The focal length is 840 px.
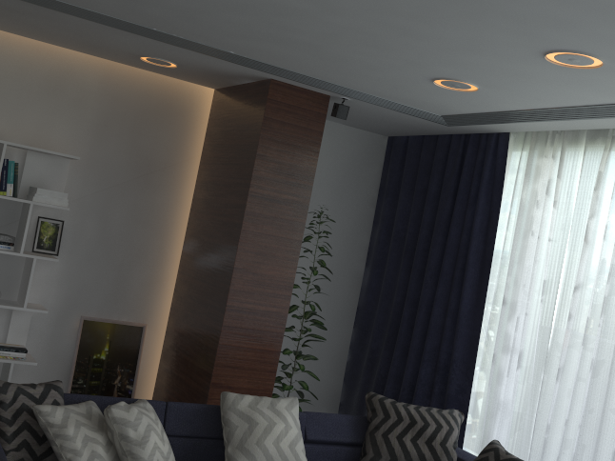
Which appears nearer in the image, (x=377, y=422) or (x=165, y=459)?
(x=165, y=459)

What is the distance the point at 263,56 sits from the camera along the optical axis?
4.87 metres

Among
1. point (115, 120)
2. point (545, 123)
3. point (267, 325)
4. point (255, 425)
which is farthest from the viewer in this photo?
point (115, 120)

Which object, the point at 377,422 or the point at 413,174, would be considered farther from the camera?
the point at 413,174

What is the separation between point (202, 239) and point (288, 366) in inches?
48.8

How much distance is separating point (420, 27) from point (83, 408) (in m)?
2.33

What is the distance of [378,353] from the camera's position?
6787mm

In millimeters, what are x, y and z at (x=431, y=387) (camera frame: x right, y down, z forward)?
(905, 1137, 6131)

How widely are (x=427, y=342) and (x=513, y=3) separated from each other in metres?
3.53

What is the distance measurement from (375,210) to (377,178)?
27 cm

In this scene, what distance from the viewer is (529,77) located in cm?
410

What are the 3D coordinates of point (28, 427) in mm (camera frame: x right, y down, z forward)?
(-1240, 872, 3812)

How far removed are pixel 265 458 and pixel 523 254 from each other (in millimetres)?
2340

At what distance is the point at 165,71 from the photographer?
6085mm

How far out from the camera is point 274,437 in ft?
14.3

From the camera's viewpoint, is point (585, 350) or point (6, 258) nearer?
point (585, 350)

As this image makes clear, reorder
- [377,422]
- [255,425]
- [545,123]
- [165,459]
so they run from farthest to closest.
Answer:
[545,123] > [377,422] > [255,425] > [165,459]

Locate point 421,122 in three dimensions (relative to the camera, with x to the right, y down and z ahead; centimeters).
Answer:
(83, -79, 608)

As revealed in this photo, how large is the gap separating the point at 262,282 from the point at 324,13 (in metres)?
2.34

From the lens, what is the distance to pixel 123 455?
389 centimetres

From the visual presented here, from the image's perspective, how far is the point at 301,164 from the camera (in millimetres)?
5658

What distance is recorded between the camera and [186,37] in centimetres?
476

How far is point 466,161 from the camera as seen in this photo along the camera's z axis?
614 centimetres
